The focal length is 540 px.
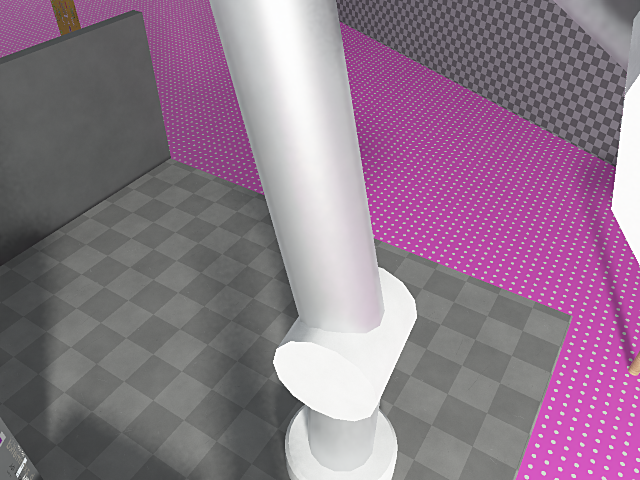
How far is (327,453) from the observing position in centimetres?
50.6

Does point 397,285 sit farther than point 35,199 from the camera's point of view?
No

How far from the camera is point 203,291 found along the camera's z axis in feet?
2.463

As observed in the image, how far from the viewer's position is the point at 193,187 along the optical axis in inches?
37.03

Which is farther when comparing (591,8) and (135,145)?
(135,145)

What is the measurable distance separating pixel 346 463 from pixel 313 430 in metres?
0.048

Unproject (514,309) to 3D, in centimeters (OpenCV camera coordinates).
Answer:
(26.4, 9.4, 73.0)

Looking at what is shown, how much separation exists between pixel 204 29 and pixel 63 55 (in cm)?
304.0

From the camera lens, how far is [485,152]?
2.415 metres

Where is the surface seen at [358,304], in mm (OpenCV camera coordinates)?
(27, 46, 381)

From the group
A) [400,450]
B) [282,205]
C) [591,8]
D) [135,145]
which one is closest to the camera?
[591,8]

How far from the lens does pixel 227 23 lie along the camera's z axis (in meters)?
0.277

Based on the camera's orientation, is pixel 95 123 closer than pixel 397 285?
No

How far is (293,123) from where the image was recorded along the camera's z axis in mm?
299

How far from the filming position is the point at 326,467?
52.4 centimetres

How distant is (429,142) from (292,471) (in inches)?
83.92

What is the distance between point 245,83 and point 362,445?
1.157ft

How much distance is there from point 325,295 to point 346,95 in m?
0.137

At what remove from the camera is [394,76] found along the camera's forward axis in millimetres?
3024

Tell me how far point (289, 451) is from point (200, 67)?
290.1 centimetres

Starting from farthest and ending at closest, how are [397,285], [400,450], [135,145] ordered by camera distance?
[135,145] > [400,450] > [397,285]

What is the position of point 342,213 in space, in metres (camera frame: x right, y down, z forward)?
(0.014, -0.017, 0.337)

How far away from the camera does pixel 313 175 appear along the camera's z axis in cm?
31.7
